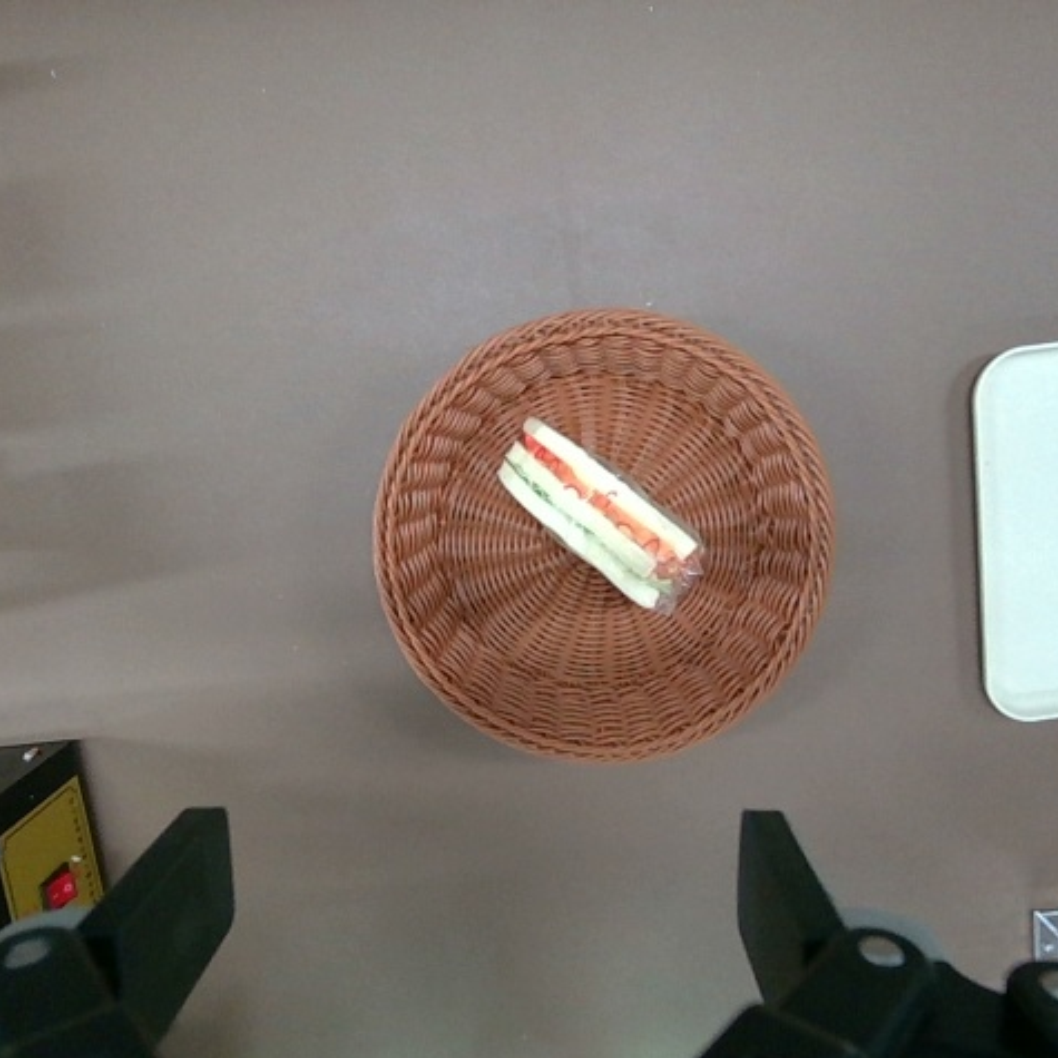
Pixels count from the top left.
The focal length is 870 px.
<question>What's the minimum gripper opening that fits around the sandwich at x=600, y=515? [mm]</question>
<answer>52 mm.</answer>
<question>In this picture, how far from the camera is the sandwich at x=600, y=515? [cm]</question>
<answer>50.2 cm.</answer>
